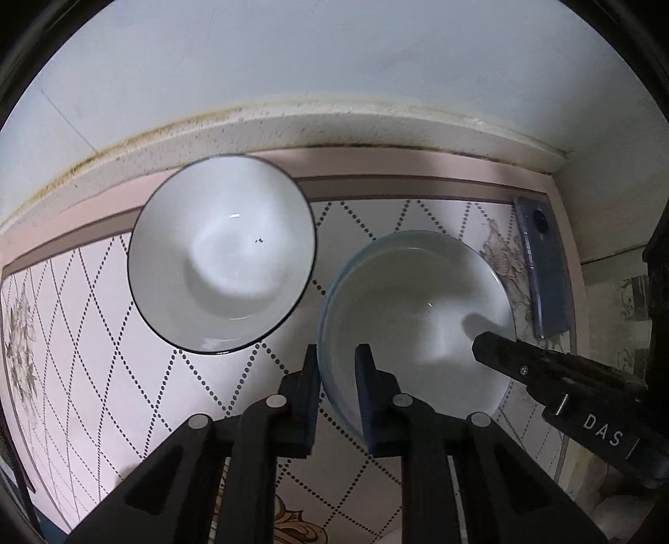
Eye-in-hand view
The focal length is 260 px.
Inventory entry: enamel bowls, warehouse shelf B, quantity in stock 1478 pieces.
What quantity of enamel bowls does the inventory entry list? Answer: The entry lists 1478 pieces.
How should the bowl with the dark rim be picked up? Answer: Grip it gently but firmly by its rim and keep it level so it doesn't slip or knock into anything.
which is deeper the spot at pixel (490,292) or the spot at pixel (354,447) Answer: The spot at pixel (354,447)
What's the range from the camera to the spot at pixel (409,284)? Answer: 146 millimeters
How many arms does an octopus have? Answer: An octopus has eight arms.
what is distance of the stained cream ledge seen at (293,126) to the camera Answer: 195 millimeters
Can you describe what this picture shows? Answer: A wide-angle view looks down past black gripper fingers at two white bowls on a surface with a dotted diamond pattern, next to a pale wall and a dark bluish phone-like object.
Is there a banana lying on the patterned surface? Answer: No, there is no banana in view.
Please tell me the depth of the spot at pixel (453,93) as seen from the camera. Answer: 172 millimeters
